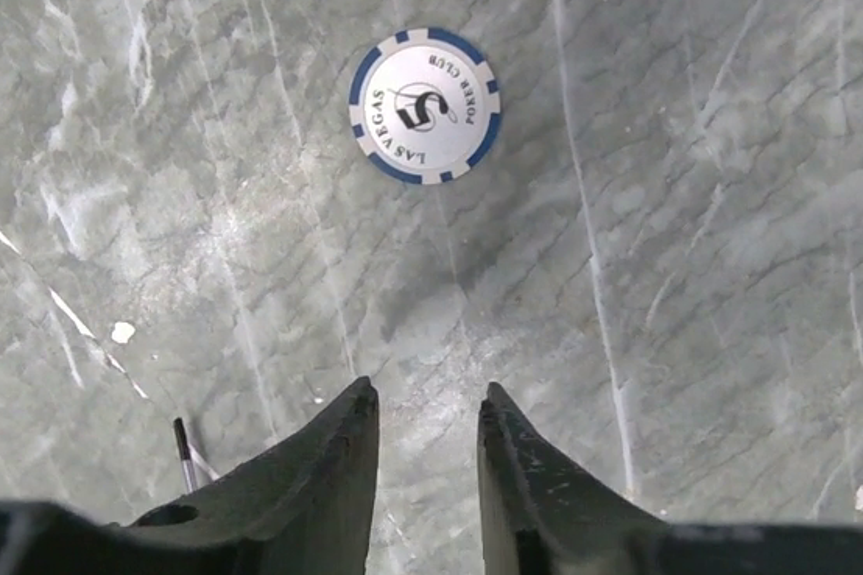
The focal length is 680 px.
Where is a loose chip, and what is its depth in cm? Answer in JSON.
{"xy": [426, 106], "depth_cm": 18.1}
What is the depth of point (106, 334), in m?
0.198
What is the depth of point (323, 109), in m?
0.180
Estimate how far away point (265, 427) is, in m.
0.209
